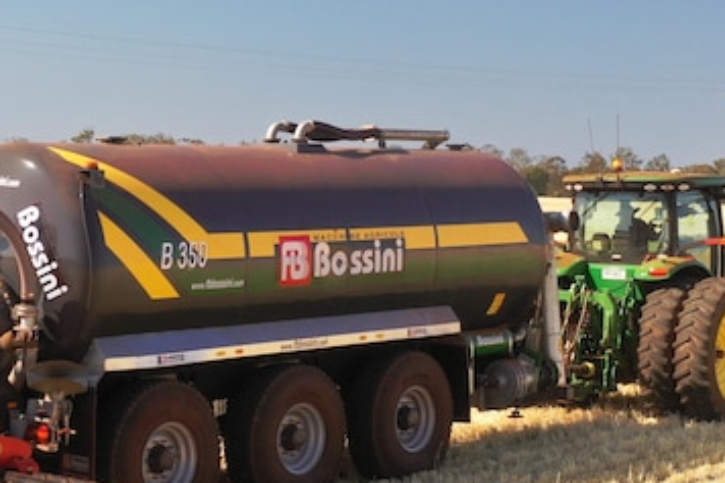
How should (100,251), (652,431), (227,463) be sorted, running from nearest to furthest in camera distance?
(100,251) < (227,463) < (652,431)

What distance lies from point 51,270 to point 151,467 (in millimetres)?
1466

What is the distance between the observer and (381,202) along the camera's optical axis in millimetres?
10528

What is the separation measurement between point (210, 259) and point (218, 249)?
0.09 metres

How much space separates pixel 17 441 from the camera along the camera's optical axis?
8526mm

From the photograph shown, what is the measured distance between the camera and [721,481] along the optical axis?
10.4 metres

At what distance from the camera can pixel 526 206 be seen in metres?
11.7

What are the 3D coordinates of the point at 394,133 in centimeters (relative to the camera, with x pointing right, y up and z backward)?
(24, 83, -1131)

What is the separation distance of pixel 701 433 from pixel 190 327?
4.96m

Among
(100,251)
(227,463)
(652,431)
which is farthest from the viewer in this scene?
(652,431)

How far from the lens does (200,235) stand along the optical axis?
9257 mm

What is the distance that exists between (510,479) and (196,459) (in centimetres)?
238

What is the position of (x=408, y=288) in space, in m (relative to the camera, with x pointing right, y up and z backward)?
(0.34, -0.35, -10.73)

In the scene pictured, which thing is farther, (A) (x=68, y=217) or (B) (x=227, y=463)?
(B) (x=227, y=463)

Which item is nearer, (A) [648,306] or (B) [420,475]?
(B) [420,475]

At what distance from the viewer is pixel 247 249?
9548mm

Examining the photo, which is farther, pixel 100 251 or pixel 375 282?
pixel 375 282

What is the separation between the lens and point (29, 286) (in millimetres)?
8761

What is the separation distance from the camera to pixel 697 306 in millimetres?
12521

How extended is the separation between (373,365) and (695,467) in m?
2.55

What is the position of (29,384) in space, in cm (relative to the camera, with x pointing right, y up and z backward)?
(-205, -87, -885)

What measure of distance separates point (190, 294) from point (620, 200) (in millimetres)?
5683

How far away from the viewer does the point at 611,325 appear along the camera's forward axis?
13.1m
